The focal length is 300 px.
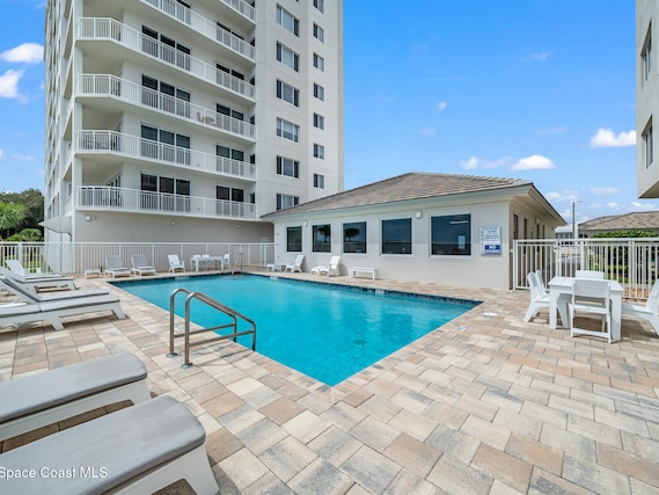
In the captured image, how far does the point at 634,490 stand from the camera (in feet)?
6.16

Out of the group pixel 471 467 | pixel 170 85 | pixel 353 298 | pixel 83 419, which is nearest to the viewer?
pixel 471 467

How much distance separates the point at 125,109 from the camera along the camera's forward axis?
47.4 ft

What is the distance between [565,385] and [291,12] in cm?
2616

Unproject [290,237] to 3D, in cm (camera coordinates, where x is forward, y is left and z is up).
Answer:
(1642, 221, 58)

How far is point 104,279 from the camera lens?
11591 mm

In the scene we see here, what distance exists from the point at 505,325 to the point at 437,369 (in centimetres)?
270

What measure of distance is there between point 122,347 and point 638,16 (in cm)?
1845

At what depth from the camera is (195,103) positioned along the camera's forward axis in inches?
690

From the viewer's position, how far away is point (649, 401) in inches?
115

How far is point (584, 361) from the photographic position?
3.90 m

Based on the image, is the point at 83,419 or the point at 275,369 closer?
the point at 83,419

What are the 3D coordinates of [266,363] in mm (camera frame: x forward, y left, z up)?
(3718, 789, -1437)

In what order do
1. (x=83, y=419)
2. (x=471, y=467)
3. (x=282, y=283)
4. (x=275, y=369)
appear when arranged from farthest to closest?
(x=282, y=283), (x=275, y=369), (x=83, y=419), (x=471, y=467)

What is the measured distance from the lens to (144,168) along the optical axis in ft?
50.4

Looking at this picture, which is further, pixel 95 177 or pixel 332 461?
pixel 95 177

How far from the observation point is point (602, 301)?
17.6 ft

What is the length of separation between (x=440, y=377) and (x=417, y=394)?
0.54 metres

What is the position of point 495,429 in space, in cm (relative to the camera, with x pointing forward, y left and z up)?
(245, -132, -145)

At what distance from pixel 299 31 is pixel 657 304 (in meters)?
25.2

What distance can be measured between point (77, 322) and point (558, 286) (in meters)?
8.63

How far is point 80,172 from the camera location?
13900 mm

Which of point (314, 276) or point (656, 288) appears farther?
point (314, 276)
